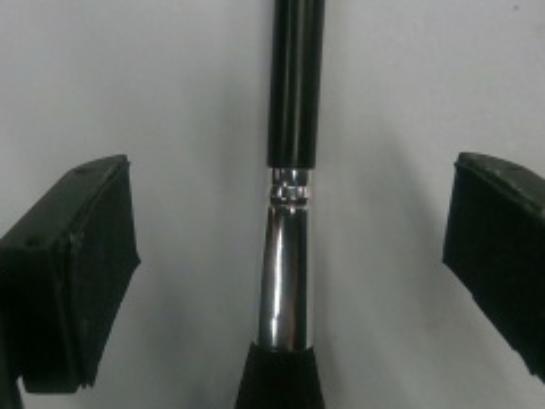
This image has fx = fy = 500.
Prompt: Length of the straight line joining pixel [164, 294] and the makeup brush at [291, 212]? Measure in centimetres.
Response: The distance is about 4.3 cm.

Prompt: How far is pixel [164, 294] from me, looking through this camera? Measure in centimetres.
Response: Depth: 13.3 cm.

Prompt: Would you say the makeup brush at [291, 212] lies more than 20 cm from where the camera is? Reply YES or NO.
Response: NO.

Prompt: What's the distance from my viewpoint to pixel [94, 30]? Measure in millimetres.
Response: 122 mm, roughly.

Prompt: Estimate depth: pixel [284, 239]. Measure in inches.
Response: Pixel [284, 239] sits about 4.7 in away.

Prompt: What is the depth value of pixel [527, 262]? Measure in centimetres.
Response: I'd estimate 7.9 cm.

